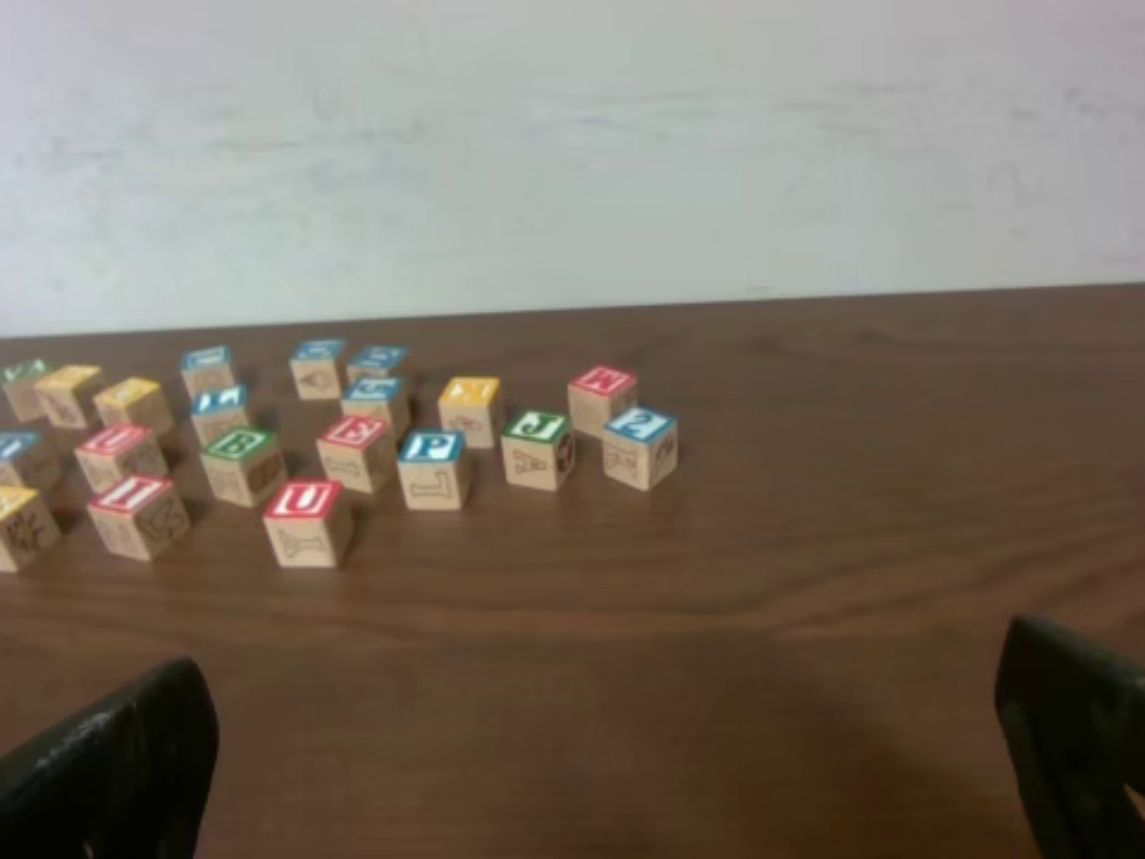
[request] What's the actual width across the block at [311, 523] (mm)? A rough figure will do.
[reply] That'd be about 39 mm.
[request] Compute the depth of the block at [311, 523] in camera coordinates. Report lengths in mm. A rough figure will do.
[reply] That's 360 mm.
